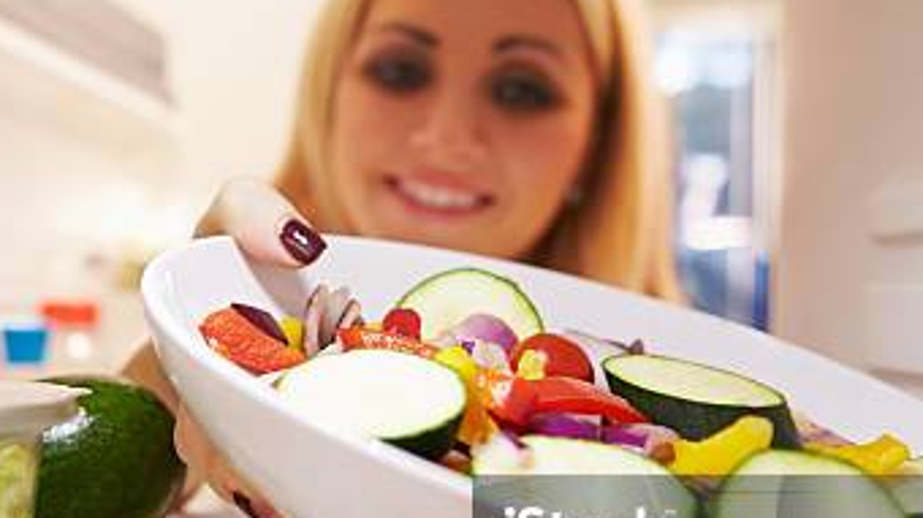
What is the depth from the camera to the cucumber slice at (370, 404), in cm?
50.0
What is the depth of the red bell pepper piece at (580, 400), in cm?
55.4
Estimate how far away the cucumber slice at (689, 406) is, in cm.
57.4
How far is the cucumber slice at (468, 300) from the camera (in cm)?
69.8
